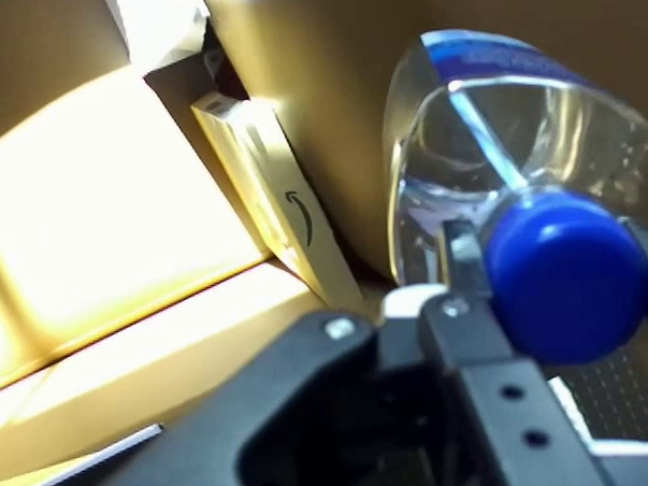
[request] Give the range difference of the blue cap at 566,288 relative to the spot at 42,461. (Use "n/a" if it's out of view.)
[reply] roughly -477 mm
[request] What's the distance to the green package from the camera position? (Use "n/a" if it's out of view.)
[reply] n/a
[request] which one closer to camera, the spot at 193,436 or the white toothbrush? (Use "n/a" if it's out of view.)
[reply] n/a
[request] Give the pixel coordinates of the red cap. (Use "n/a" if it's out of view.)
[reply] n/a
